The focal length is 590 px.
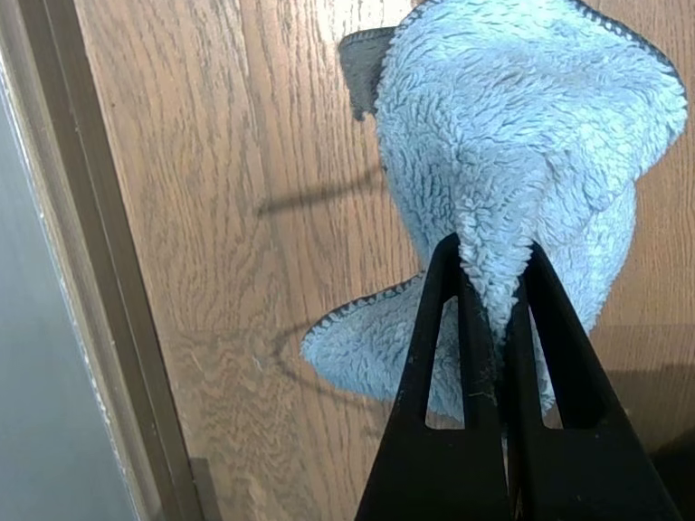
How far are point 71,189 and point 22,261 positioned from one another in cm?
6.1

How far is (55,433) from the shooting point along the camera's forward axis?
0.464m

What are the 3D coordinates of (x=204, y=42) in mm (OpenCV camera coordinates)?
(-103, -162, 463)

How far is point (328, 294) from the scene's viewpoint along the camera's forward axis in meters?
0.531

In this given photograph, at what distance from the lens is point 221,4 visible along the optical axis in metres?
0.451

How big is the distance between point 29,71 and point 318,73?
0.190 metres

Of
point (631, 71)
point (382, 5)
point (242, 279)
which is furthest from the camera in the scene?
point (242, 279)

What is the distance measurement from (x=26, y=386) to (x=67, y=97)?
0.674 feet

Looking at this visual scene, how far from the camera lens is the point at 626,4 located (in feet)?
1.326

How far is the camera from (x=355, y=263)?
51.7 cm

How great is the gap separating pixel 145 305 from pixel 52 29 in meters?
0.228

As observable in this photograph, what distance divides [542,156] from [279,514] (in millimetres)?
613

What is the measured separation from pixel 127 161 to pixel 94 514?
0.942ft

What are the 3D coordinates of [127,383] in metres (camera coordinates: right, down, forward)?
(-0.181, 0.104, 0.525)

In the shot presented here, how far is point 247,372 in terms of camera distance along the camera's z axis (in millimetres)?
576

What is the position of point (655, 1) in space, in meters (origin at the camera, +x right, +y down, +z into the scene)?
(0.222, -0.188, 0.400)

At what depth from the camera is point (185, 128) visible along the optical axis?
492 millimetres

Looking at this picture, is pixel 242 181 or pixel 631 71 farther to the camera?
pixel 242 181

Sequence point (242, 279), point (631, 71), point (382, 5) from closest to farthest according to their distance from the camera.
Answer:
point (631, 71) → point (382, 5) → point (242, 279)

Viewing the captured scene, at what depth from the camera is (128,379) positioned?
528mm

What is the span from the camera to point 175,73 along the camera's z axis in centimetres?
47.6

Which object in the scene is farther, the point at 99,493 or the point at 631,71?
the point at 99,493

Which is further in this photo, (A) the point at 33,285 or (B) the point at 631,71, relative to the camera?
(A) the point at 33,285
